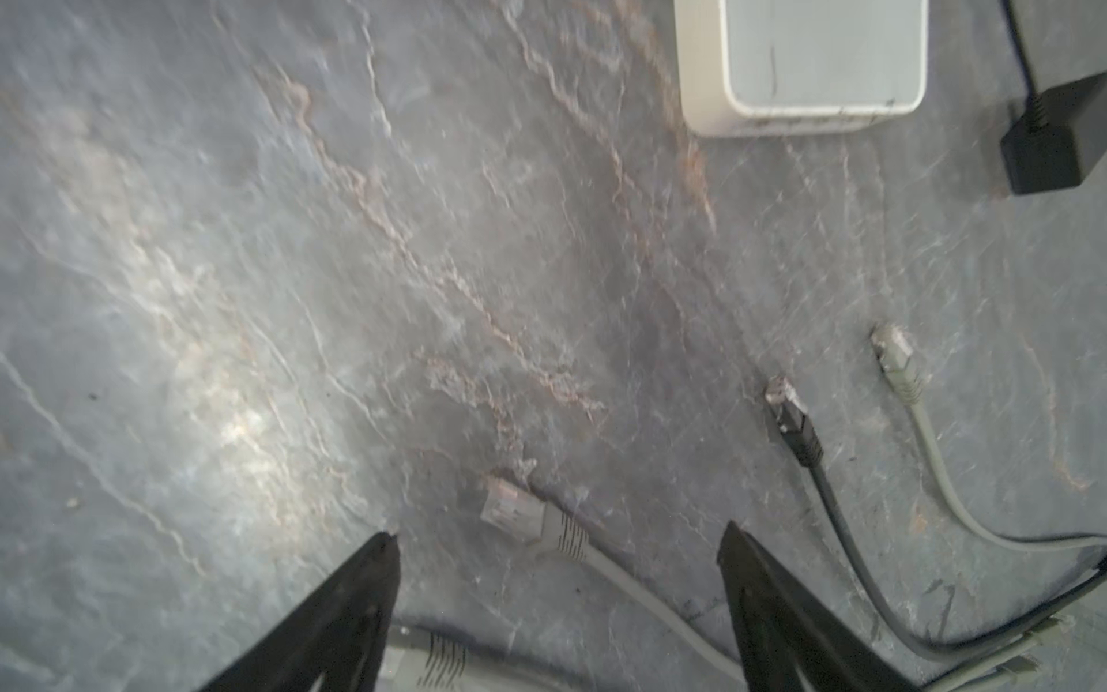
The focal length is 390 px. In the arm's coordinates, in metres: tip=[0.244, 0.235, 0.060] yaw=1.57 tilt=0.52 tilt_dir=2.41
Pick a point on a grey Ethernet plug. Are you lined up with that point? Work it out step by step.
Grey Ethernet plug: pixel (509, 509)
Spot straight below the gripper: (508, 473)
Offset right in the picture ≈ 0.000 m
Offset up in the picture ≈ -0.013 m
Picture right, in the arm's axes = (cos(yaw), sin(yaw)) = (cos(1.57), sin(1.57)) = (0.001, 1.000)
Picture up, in the arm's axes = (-sin(yaw), cos(yaw)) = (-1.000, 0.001)
Move = offset right × picture right + offset up × picture up = 0.000 × (0.001, 1.000) + (-0.013) × (-1.000, 0.001) = (0.013, 0.000) m
Target = tip + move = (0.244, 0.235) + (0.013, 0.000) = (0.257, 0.235) m
Length of the move = √(0.013² + 0.000²) = 0.013 m
Lined up (within 0.02 m)? 0.013 < 0.02, so yes
